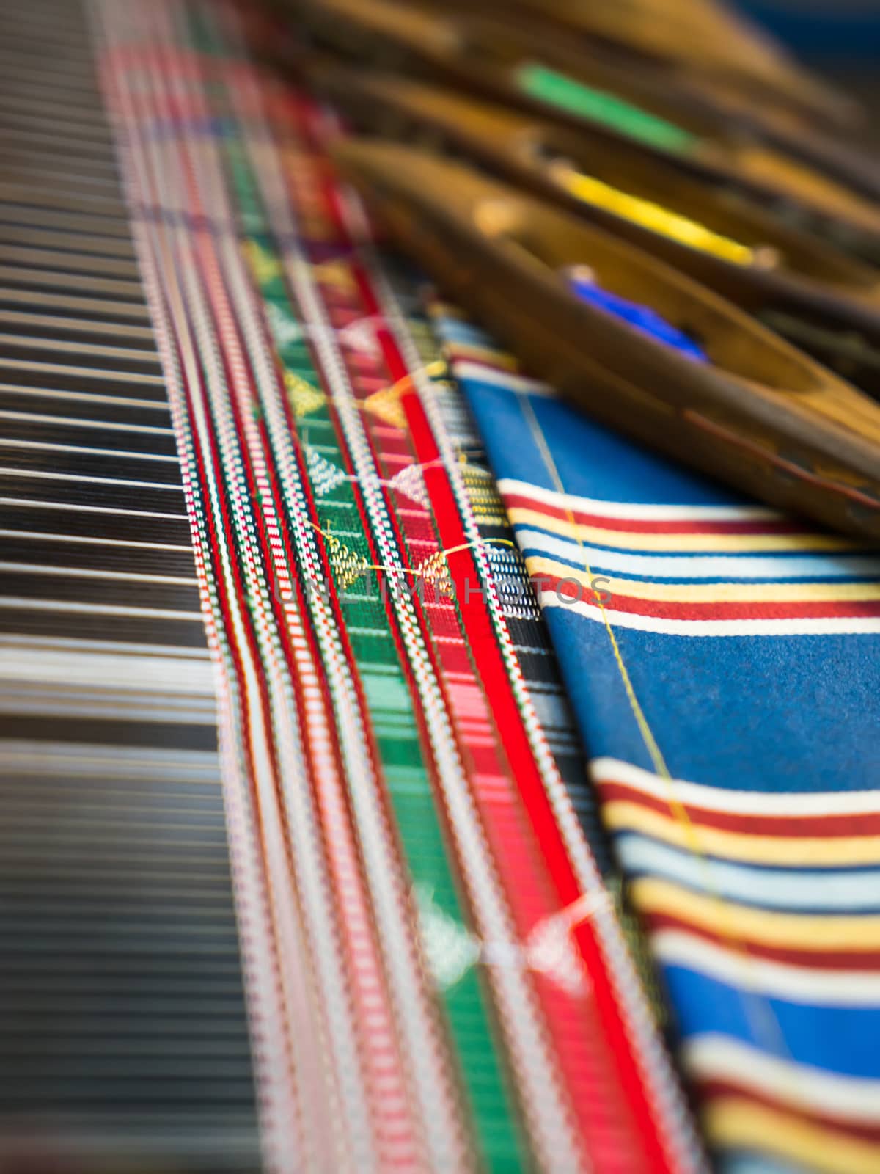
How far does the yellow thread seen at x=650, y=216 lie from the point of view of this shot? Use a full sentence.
Seen from the camera, the yellow thread seen at x=650, y=216 lies at a depth of 48.6 cm.

